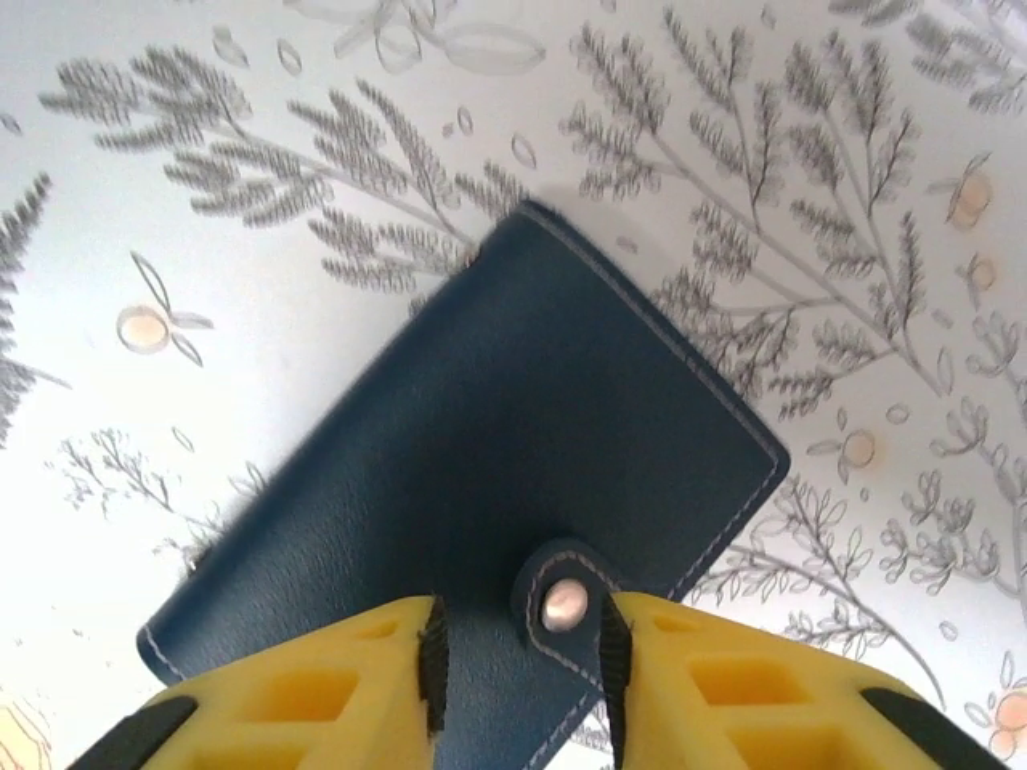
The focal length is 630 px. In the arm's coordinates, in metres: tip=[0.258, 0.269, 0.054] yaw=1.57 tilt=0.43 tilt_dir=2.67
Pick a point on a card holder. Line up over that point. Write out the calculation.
Card holder: pixel (482, 466)
Where the gripper would land: (496, 566)
Error right in the picture ~ -0.003 m
Error up in the picture ~ 0.019 m
Picture right, in the arm's axes = (cos(yaw), sin(yaw)) = (cos(1.57), sin(1.57)) = (0.001, 1.000)
Picture up, in the arm's axes = (-sin(yaw), cos(yaw)) = (-1.000, 0.001)
Move = error right * picture right + error up * picture up = -0.003 * (0.001, 1.000) + 0.019 * (-1.000, 0.001) = (-0.019, -0.003) m
Goal = tip + move = (0.258, 0.269) + (-0.019, -0.003) = (0.239, 0.266) m
Length of the move = sqrt((-0.019)**2 + (-0.003)**2) = 0.019 m
Already lined up (within 0.02 m)? 0.019 < 0.02, so yes
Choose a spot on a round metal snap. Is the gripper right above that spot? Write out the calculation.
Round metal snap: pixel (564, 605)
Where the gripper would land: (496, 566)
Error right in the picture ~ 0.011 m
Error up in the picture ~ -0.006 m
Picture right, in the arm's axes = (cos(yaw), sin(yaw)) = (cos(1.57), sin(1.57)) = (0.001, 1.000)
Picture up, in the arm's axes = (-sin(yaw), cos(yaw)) = (-1.000, 0.001)
Move = error right * picture right + error up * picture up = 0.011 * (0.001, 1.000) + (-0.006) * (-1.000, 0.001) = (0.006, 0.011) m
Goal = tip + move = (0.258, 0.269) + (0.006, 0.011) = (0.264, 0.280) m
Length of the move = sqrt(0.006**2 + 0.011**2) = 0.013 m
Lined up (within 0.02 m)? 0.013 < 0.02, so yes
